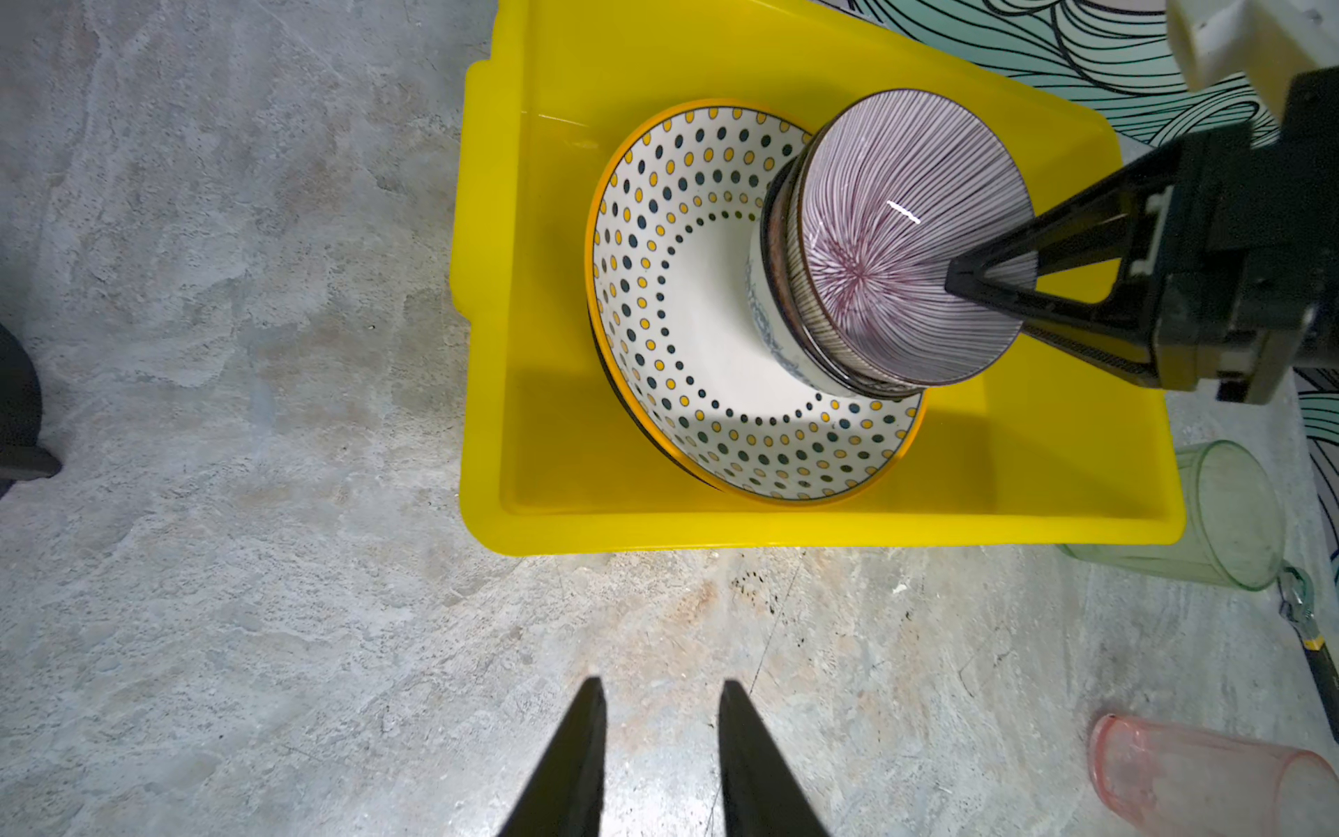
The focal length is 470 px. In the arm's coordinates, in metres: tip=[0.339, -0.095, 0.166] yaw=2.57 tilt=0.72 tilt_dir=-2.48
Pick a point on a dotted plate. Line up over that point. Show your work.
Dotted plate: pixel (764, 437)
Going straight down, the gripper lands at: (566, 601)
Gap right in the image ≈ 0.097 m
Gap up in the image ≈ 0.078 m
Image right, in the arm's axes = (cos(yaw), sin(yaw)) = (cos(2.57), sin(2.57)) = (-0.841, 0.541)
Image up, in the arm's axes = (-sin(yaw), cos(yaw)) = (-0.541, -0.841)
Move = gap right · image right + gap up · image up = 0.097 · (-0.841, 0.541) + 0.078 · (-0.541, -0.841) = (-0.124, -0.013) m
Goal = tip + move = (0.339, -0.095) + (-0.124, -0.013) = (0.215, -0.108) m
Length of the move = √((-0.124)² + (-0.013)²) = 0.125 m
Already lined up (within 0.02 m)? 0.125 ≥ 0.02, so no
